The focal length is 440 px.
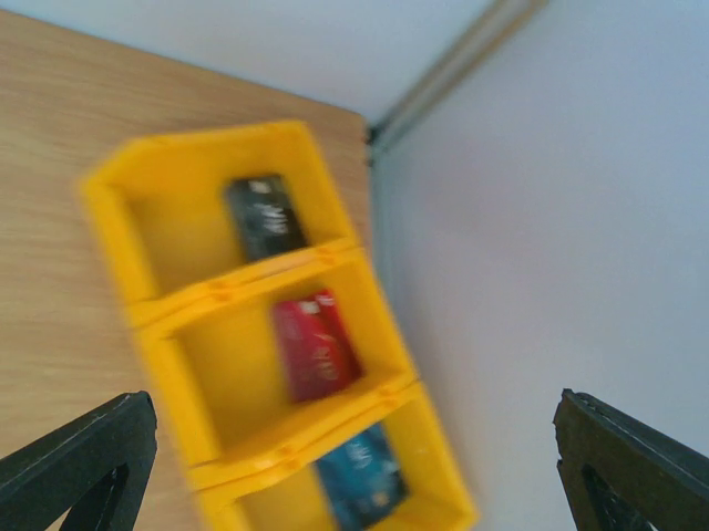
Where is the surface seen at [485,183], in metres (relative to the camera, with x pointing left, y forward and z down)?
(-0.120, 0.388, -0.071)

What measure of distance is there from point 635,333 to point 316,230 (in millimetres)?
255

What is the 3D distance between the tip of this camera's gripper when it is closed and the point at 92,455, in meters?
0.050

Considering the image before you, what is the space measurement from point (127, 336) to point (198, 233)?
4.04 inches

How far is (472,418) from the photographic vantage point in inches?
14.66

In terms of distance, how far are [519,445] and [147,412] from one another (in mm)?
310

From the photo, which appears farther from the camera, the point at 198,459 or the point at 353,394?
the point at 353,394

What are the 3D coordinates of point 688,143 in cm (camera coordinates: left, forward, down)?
(-19.4, 24.8, -6.9)

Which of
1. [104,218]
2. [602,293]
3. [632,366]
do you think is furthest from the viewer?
[104,218]

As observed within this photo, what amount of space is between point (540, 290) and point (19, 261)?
0.386 metres

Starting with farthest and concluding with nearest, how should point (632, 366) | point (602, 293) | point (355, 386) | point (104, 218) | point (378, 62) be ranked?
point (378, 62), point (355, 386), point (104, 218), point (602, 293), point (632, 366)

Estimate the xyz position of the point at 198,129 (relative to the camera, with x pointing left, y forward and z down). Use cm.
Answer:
(14.5, 41.3, -12.6)

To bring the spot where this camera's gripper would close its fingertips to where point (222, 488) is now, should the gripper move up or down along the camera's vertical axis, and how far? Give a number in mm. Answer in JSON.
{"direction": "down", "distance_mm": 118}

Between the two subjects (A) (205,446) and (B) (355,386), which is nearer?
(A) (205,446)

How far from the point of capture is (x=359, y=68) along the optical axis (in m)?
0.445

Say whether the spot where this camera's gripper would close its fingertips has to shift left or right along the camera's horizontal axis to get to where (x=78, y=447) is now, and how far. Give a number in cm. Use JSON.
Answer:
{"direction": "left", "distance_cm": 4.5}

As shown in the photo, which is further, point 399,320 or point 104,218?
point 399,320

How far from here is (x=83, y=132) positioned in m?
0.363

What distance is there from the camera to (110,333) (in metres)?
0.329

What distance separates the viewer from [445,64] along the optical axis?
1.385 ft

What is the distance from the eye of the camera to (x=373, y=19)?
388mm

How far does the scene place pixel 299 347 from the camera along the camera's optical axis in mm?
378

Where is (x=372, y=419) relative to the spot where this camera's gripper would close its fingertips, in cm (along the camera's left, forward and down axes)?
(-1.5, 22.6, 8.3)

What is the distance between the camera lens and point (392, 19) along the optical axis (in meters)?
0.388

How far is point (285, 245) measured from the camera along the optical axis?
0.398 m

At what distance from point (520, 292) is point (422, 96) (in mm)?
240

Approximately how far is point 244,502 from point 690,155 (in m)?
0.382
